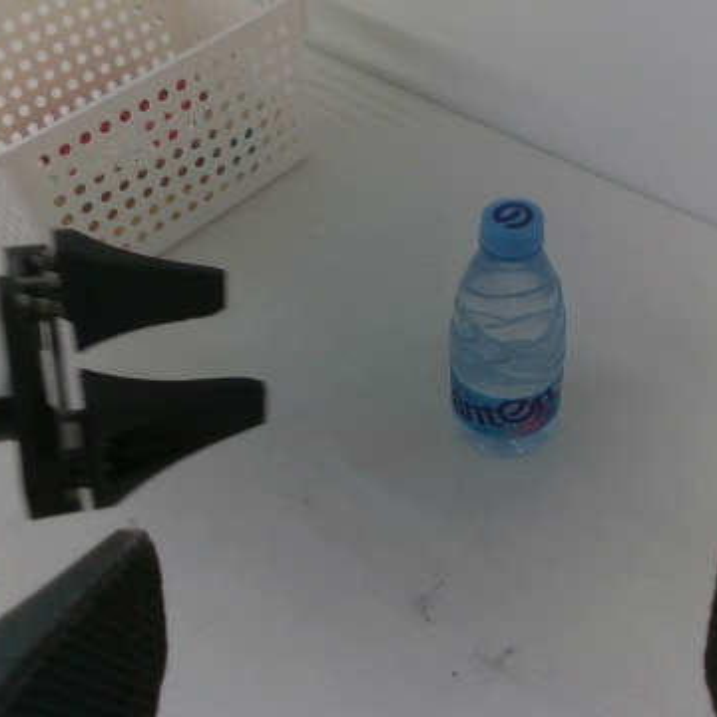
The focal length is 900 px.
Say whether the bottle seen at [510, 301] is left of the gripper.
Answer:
No
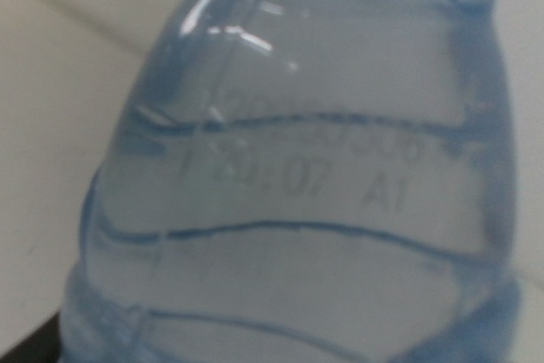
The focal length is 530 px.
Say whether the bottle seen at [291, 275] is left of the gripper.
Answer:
No
